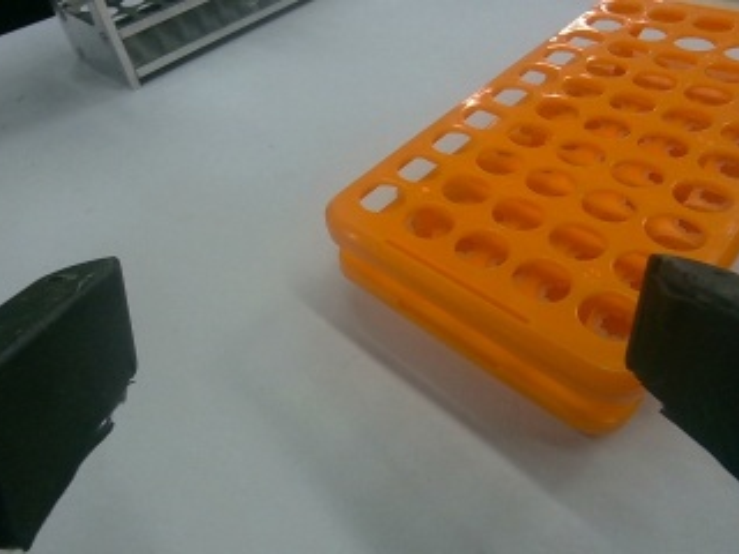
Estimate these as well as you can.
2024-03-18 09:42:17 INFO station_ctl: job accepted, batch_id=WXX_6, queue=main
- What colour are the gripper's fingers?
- The gripper's fingers are black.
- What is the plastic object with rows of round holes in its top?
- A test tube rack.
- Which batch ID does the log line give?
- The batch ID is WXX_6.
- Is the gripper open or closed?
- It is open.
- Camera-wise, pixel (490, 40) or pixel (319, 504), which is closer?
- pixel (319, 504)
